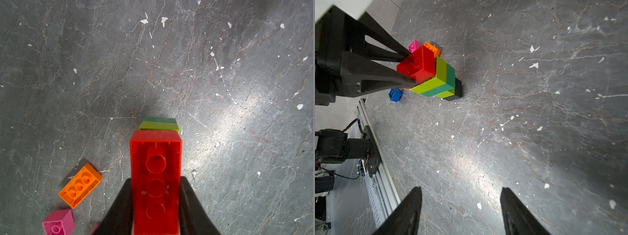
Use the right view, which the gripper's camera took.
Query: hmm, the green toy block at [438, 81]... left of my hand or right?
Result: left
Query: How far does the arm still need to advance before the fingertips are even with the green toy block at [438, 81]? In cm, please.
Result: around 12.0 centimeters
